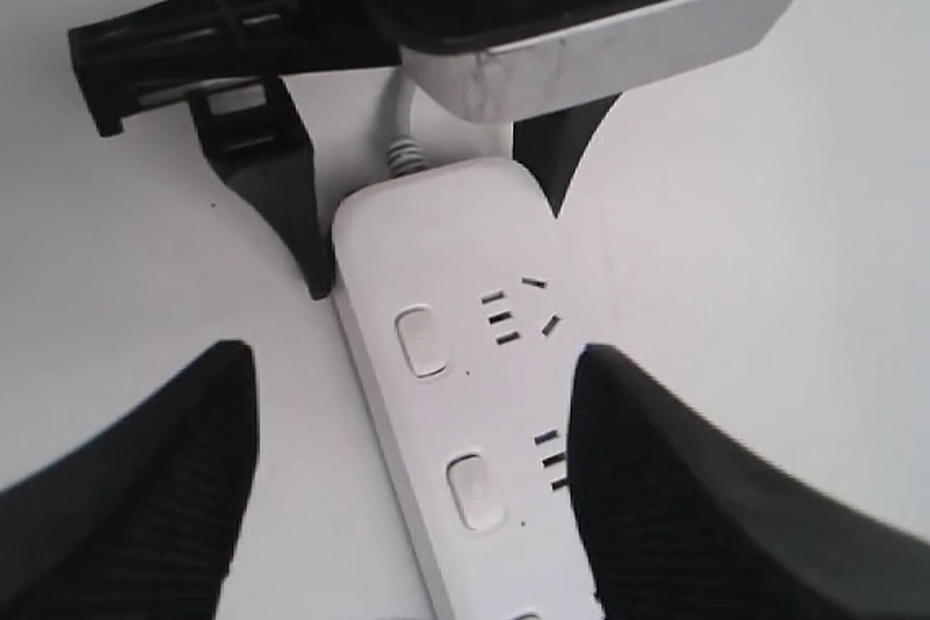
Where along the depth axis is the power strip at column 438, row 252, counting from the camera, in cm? Roughly 23.8 cm from the viewpoint.
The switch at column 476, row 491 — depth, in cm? It's about 21.8 cm away.
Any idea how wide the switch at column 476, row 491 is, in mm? Best guess: 11 mm.
